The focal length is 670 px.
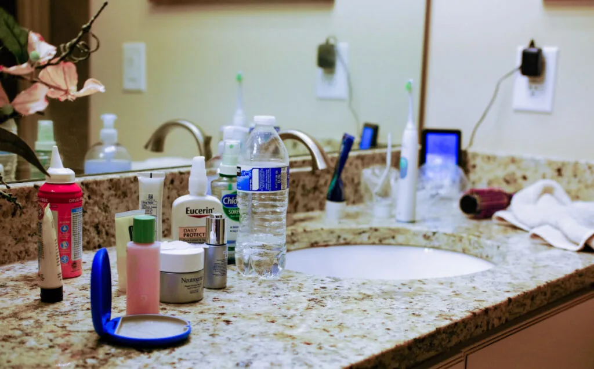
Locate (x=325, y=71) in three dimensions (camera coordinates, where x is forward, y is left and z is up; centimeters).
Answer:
(170, -7, 29)

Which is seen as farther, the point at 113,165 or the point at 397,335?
the point at 113,165

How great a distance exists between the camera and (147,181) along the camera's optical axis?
97cm

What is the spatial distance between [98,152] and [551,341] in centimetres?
82

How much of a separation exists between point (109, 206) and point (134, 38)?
12.6 inches

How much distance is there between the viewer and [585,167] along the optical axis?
5.15ft

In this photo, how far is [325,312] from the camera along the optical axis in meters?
0.86

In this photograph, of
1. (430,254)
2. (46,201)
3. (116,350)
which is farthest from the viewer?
(430,254)

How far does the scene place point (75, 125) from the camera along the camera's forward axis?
1112mm

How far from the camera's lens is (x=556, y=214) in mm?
1347

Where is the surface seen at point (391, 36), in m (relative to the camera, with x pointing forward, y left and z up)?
(1.81, -0.26, 0.40)

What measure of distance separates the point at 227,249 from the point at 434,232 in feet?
1.93

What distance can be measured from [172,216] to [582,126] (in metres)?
1.07

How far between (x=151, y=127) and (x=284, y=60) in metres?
0.47

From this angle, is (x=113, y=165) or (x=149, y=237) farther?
(x=113, y=165)

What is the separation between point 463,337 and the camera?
86 cm

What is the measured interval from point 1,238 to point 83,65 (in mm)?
317

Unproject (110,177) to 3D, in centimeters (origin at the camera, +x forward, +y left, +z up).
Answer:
(112, 31, 1)

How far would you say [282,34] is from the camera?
159 cm

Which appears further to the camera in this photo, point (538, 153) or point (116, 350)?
point (538, 153)

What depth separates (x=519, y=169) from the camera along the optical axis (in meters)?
1.68

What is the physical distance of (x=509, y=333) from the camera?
3.18 feet

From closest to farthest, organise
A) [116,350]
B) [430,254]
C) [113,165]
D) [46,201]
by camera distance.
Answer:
1. [116,350]
2. [46,201]
3. [113,165]
4. [430,254]
